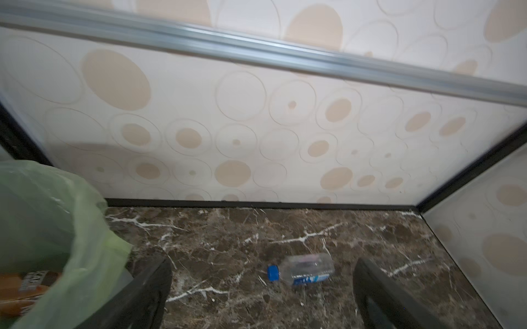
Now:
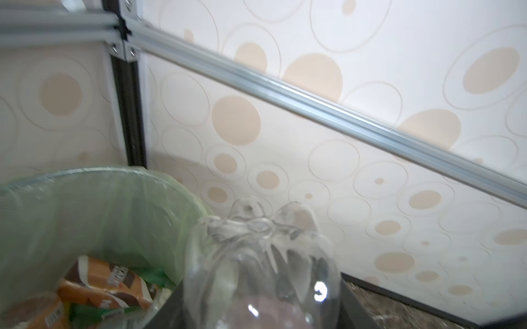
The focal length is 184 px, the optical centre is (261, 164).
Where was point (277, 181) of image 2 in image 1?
[198, 136]
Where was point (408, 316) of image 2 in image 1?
[356, 218]
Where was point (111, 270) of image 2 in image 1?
[22, 278]
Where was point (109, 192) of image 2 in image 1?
out of view
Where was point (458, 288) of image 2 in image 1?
[392, 182]
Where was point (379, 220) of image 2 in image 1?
[308, 144]
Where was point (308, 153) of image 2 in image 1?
[212, 96]
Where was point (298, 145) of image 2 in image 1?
[198, 89]
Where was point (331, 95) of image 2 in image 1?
[201, 18]
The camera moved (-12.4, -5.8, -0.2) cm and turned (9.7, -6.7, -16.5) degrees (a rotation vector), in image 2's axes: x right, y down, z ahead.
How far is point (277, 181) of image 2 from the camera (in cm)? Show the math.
In image 1: (198, 136)
Lens distortion: small
Without the rotation = (198, 136) rotated by (-9.7, 6.7, 16.5) degrees = (227, 154)
Disparity in x = 227 - 277 = -50 px
Pixels from centre = 227 - 261 = -34 px
Depth = (focal length × move right - pixels from centre × move ahead) / disparity = (184 × (-12.4) - (-34) × (-0.2)) / (-50) = (-2281.6 - 6.8) / (-50) = -2288.4 / (-50) = 45.8 cm
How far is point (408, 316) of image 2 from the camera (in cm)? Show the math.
In image 1: (356, 218)
Lens distortion: small, but non-square pixels can throw off triangulation
Depth ≈ 54.8 cm
